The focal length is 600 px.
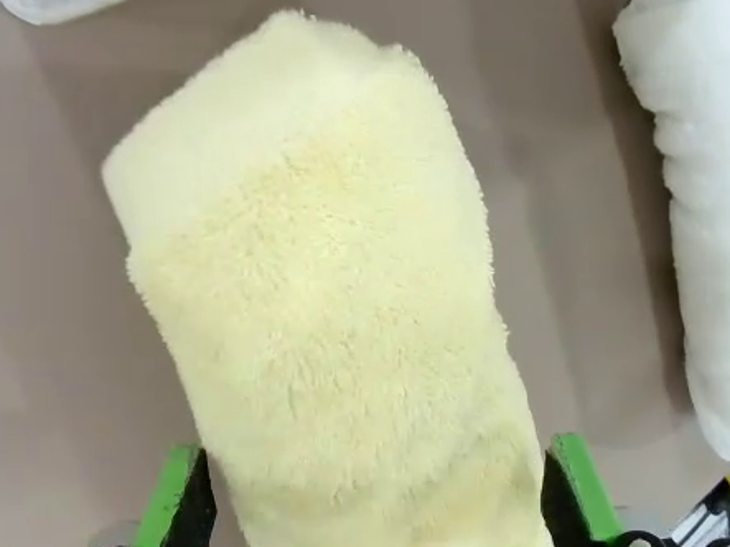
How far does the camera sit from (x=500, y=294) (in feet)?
0.69

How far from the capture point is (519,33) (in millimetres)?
196

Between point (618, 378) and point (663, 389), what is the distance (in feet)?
0.11

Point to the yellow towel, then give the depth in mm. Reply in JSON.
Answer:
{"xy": [322, 312], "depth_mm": 115}

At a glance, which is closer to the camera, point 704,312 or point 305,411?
point 305,411

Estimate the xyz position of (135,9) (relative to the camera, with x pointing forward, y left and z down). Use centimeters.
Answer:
(15.0, 6.5, -7.6)

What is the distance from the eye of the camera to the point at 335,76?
104 mm

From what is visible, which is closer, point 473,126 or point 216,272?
point 216,272

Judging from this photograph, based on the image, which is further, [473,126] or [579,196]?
[579,196]

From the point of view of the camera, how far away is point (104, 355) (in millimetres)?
162

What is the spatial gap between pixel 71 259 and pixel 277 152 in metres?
0.09

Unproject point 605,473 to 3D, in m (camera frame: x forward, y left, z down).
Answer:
(0.248, -0.110, 0.091)

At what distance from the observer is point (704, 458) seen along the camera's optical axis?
0.28 m

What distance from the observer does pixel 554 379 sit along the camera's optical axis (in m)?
0.23

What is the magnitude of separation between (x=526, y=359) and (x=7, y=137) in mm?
191

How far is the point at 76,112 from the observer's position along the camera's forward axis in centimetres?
15.0

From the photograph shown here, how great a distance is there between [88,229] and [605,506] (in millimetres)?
149

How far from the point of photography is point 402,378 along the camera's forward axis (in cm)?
12.2
